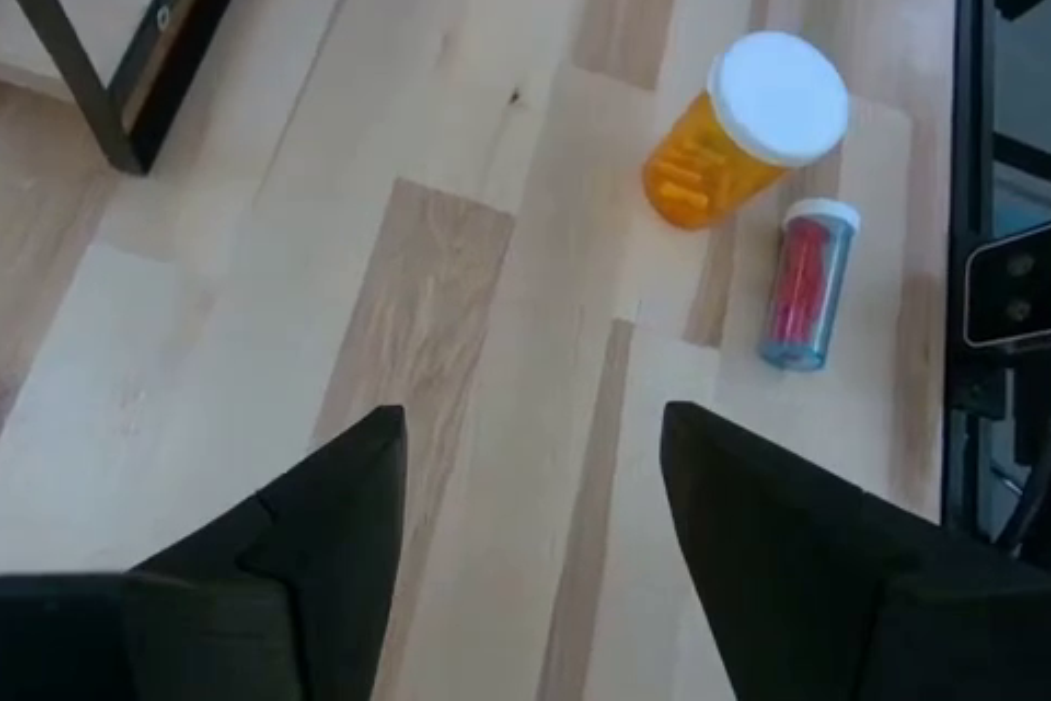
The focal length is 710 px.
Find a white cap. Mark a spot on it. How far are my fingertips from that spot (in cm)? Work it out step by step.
Where the fingertips would meet: at (534, 438), depth ≈ 11.0 cm
White cap: at (776, 86), depth ≈ 22.3 cm
Ahead = object depth − fingertip depth = 22.3 − 11.0 = 11.3 cm
Right of the fingertips ≈ 8.7 cm
Down from the fingertips ≈ -9.1 cm
Distance = √(ahead² + right² + down²) = √(11.3² + 8.7² + (-9.1)²) = 16.9 cm
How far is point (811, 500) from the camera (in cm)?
7.1
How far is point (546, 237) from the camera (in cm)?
26.6
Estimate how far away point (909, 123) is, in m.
0.32
